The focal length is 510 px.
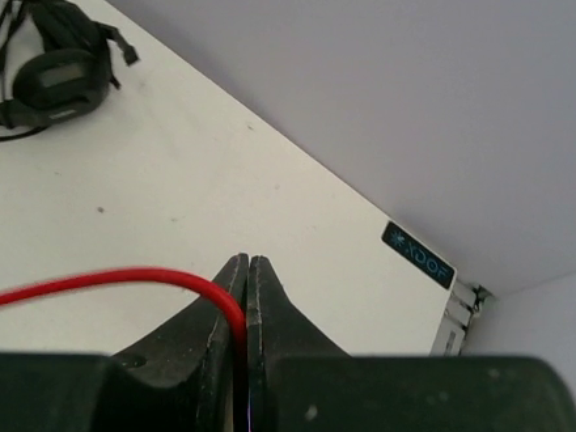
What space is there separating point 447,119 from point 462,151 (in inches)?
1.65

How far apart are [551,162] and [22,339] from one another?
513mm

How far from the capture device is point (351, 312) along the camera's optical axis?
577mm

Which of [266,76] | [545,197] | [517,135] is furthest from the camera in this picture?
[266,76]

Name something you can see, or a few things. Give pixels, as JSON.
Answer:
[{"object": "thin red cable", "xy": [46, 289]}]

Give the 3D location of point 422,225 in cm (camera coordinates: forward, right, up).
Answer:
(65.1, 16.8, -1.2)

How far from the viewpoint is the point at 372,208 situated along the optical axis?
2.131 feet

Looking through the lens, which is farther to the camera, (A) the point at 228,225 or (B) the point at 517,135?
(A) the point at 228,225

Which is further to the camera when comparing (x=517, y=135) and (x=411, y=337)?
(x=411, y=337)

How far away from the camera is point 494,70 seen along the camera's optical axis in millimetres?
459

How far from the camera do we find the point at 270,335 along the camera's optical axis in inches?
3.42

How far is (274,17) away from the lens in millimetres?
524

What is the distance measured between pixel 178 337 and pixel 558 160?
50.1cm

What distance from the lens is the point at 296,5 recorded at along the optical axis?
0.50 m

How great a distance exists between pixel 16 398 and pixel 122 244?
489 millimetres

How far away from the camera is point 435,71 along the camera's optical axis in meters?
0.49

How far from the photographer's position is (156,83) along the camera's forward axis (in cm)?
58.5

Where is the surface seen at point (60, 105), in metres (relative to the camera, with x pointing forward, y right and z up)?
(0.471, -0.213, 0.104)
